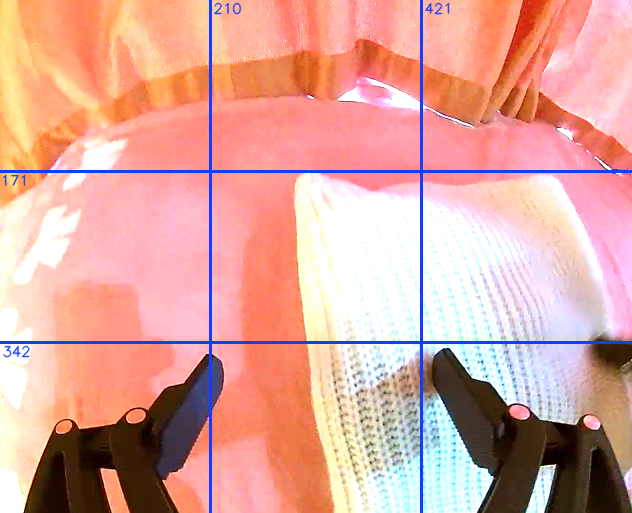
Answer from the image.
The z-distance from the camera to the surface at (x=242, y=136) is 12 inches.
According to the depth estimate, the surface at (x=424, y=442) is 4 inches from the camera.
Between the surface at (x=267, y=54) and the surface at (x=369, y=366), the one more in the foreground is the surface at (x=369, y=366).
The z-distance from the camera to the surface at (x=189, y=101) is 14 inches.
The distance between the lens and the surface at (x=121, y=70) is 11 inches.
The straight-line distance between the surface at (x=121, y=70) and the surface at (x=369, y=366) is 18 inches.
